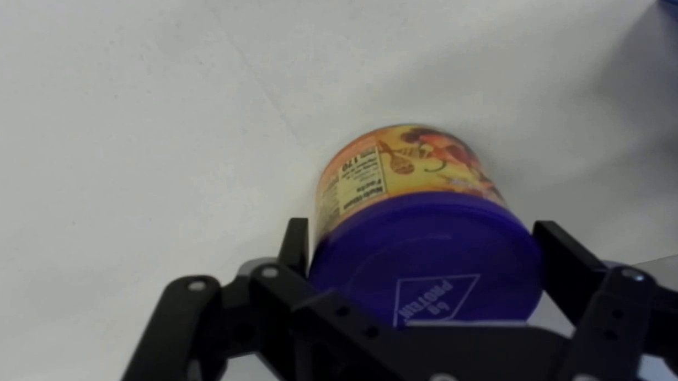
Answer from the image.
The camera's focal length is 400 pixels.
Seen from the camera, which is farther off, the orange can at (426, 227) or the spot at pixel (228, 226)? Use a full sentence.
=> Between the orange can at (426, 227) and the spot at pixel (228, 226), the one lying at greater depth is the spot at pixel (228, 226).
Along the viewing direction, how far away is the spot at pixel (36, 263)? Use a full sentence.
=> The spot at pixel (36, 263) sits 22.1 centimeters from the camera.
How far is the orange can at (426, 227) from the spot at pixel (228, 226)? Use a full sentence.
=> In the real scene, the orange can at (426, 227) and the spot at pixel (228, 226) are separated by 11.6 centimeters, point to point.
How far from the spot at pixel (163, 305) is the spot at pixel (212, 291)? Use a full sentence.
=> From the spot at pixel (212, 291) to the spot at pixel (163, 305) it is 1.2 centimeters.
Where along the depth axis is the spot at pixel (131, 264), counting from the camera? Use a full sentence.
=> From the viewpoint of this photo, the spot at pixel (131, 264) is 22.4 centimeters away.
